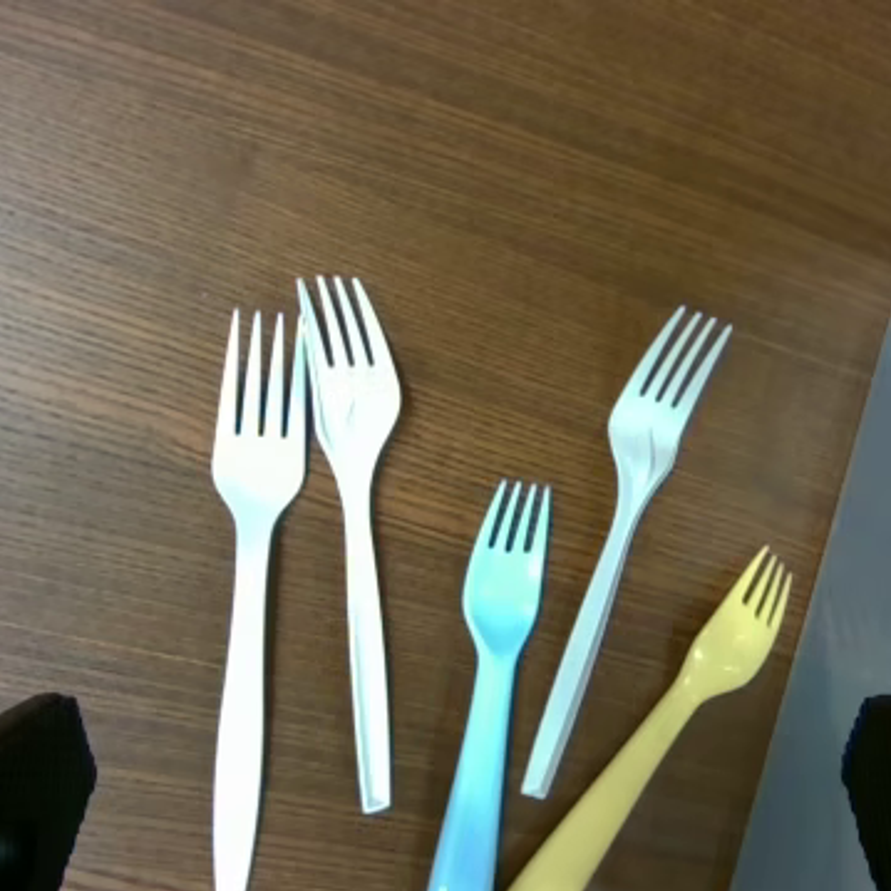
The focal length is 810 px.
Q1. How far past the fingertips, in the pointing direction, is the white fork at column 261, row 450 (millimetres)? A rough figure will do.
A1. 147

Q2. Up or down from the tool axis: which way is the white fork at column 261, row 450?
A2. down

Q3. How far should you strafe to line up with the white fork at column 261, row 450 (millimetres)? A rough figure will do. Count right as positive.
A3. -64

